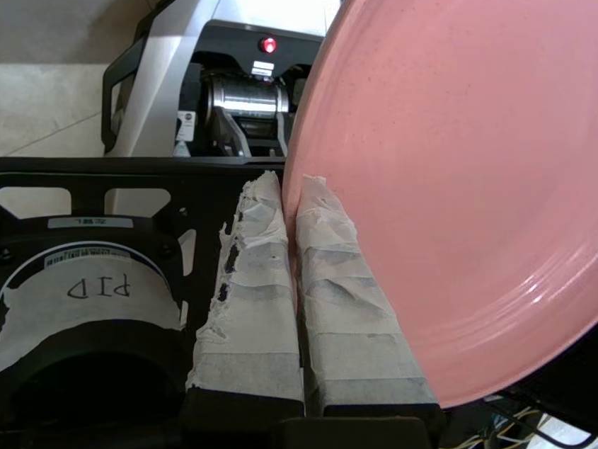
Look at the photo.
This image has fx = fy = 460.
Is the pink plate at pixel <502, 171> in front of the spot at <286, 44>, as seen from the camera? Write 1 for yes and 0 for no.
1

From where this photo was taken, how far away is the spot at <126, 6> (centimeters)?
About 93.5 centimeters

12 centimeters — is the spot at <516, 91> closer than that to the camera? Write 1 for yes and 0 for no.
0

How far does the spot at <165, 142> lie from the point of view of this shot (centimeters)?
About 86.3 centimeters

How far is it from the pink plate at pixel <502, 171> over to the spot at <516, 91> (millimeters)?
About 33 millimeters

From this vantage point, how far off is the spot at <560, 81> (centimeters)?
About 19.0 centimeters

